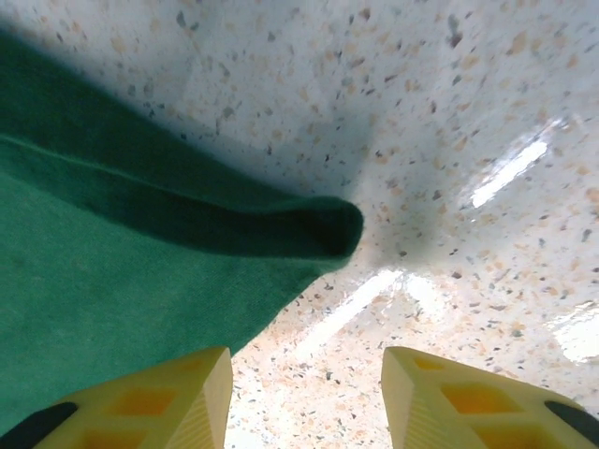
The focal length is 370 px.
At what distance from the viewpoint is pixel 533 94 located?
0.084 m

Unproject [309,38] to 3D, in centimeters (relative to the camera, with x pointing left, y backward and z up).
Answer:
(-0.2, -8.8, 4.6)

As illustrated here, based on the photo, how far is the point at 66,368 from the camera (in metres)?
0.155

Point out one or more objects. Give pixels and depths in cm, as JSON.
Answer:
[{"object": "cloth", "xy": [94, 281], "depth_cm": 13.2}]

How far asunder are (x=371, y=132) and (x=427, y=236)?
34mm

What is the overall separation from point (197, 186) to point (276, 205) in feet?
0.066

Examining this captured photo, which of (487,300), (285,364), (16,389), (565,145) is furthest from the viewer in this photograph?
(16,389)

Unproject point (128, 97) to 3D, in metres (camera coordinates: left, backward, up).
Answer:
(0.048, -0.102, 0.037)

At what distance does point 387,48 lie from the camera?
8.5 centimetres

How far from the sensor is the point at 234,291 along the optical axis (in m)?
0.122

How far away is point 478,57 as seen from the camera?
0.083 metres

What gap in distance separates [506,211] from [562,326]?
1.68 inches

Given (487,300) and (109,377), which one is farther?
(109,377)

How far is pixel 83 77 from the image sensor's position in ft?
0.336

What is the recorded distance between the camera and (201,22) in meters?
0.090

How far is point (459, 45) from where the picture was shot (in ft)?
0.270

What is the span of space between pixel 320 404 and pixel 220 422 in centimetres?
6.8

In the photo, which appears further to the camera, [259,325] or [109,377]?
[109,377]
